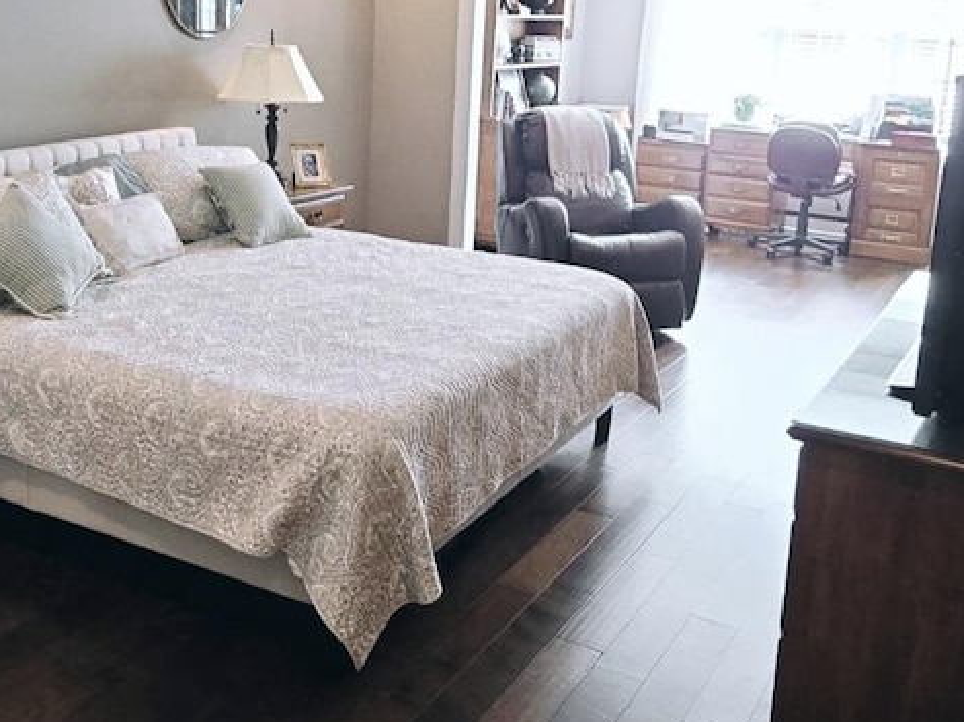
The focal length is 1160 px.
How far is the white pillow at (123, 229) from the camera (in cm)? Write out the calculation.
Edge pixels: (93, 243), (170, 218)
Physical size ≈ 27.3 cm
Size in pixels = sqrt((170 - 93)^2 + (243 - 218)^2) = 81 px
Distance from the camera = focal length * physical size / size in pixels = 1160 * 27.3 / 81 = 391.0 cm
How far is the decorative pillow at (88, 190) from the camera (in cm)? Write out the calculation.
Edge pixels: (65, 193), (116, 182)
Physical size ≈ 18.0 cm
Size in pixels = sqrt((116 - 65)^2 + (193 - 182)^2) = 52 px
Distance from the camera = focal length * physical size / size in pixels = 1160 * 18.0 / 52 = 401.5 cm
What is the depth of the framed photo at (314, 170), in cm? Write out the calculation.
Edge pixels: (311, 144), (311, 189)
Physical size ≈ 21.5 cm
Size in pixels = 189 - 144 = 45 px
Distance from the camera = focal length * physical size / size in pixels = 1160 * 21.5 / 45 = 554.2 cm
